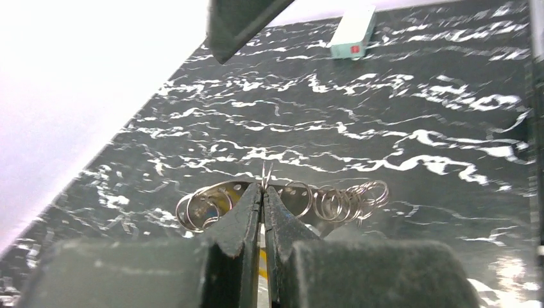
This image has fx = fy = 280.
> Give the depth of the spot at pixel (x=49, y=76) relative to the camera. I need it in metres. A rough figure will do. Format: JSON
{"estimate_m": 0.52}
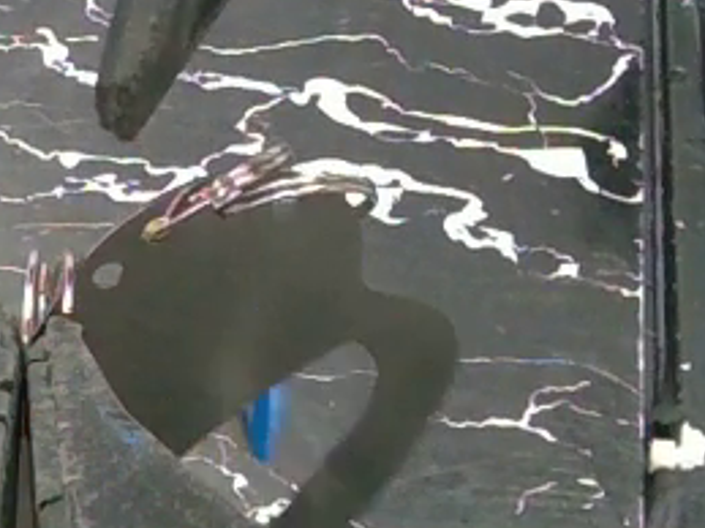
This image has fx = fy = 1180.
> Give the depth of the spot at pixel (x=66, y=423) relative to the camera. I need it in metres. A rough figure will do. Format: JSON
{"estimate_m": 0.10}
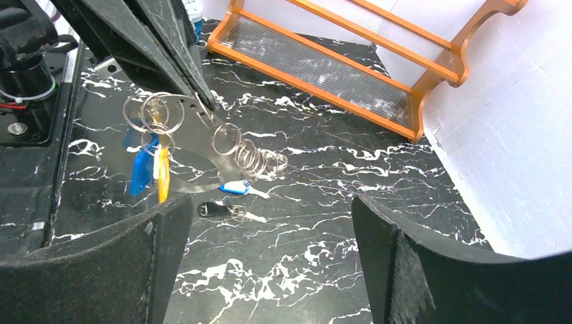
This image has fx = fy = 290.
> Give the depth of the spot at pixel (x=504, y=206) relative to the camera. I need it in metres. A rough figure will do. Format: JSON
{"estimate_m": 0.56}
